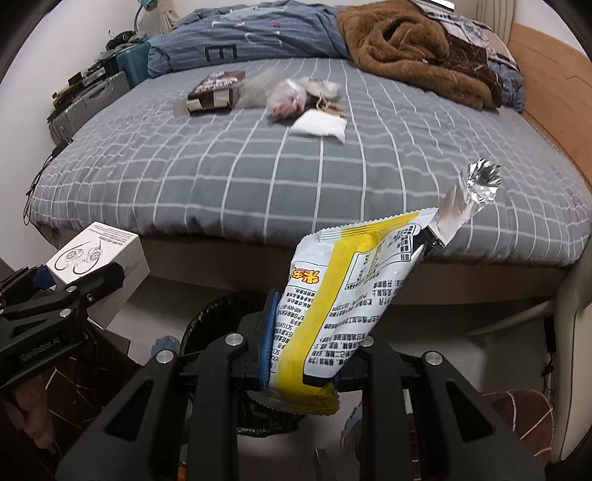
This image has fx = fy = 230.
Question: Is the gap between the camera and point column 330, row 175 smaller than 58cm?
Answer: yes

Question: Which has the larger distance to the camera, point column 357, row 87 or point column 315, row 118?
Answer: point column 357, row 87

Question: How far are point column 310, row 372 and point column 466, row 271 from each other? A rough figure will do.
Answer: 34cm

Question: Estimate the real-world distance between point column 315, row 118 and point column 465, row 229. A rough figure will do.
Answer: 25cm

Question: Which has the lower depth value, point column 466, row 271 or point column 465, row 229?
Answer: point column 465, row 229

